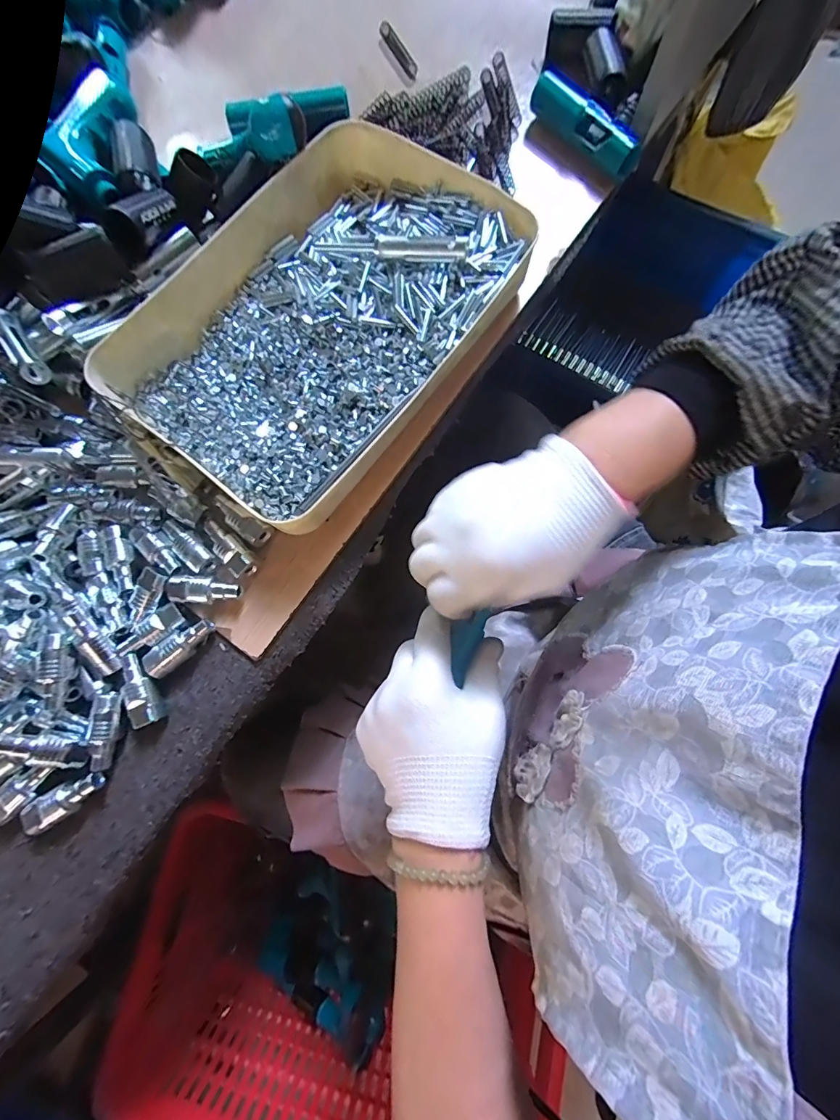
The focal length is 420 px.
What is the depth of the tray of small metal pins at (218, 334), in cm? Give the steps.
Edge pixels: (445, 160), (191, 468)
True size ≈ 33.7 cm
Apparent size = √((445 − 191)² + (468 − 160)²) = 399 px
Depth = focal length × true size / apparent size = 420 × 33.7 / 399 = 35.5 cm
